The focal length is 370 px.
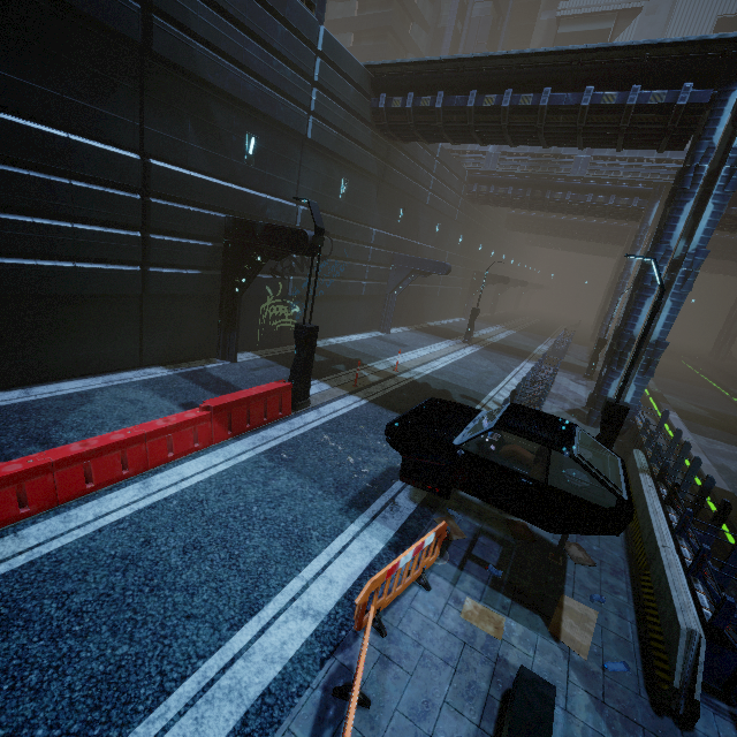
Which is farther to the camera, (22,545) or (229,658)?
(22,545)

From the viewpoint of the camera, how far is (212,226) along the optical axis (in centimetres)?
1181

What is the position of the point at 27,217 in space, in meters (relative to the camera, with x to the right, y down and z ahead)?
(-7.51, -3.33, 8.11)

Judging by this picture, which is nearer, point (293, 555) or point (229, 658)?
point (229, 658)

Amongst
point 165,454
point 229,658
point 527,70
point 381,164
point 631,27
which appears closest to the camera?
point 229,658

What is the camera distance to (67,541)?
5273 millimetres

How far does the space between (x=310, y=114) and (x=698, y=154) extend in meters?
13.0

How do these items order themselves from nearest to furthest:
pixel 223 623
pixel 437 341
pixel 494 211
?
pixel 223 623 < pixel 437 341 < pixel 494 211

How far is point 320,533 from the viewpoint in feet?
20.7

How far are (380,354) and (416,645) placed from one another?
14.4 m

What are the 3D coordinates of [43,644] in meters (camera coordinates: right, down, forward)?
(-3.56, 3.02, 4.04)

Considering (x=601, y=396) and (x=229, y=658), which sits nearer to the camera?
(x=229, y=658)

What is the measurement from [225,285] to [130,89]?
5427 millimetres

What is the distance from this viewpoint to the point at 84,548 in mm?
5223

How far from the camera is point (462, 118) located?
14.8 meters

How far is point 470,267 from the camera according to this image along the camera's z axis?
36469 mm

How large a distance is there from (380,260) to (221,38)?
12393 mm

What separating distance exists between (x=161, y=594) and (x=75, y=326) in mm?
8043

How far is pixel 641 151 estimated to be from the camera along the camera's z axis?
2317 centimetres

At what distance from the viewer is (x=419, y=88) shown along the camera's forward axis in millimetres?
15109

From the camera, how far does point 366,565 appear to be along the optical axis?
5.86 m

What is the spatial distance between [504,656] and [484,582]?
1.17m

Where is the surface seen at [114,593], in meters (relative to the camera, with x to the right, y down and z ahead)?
(-3.24, 2.87, 4.70)
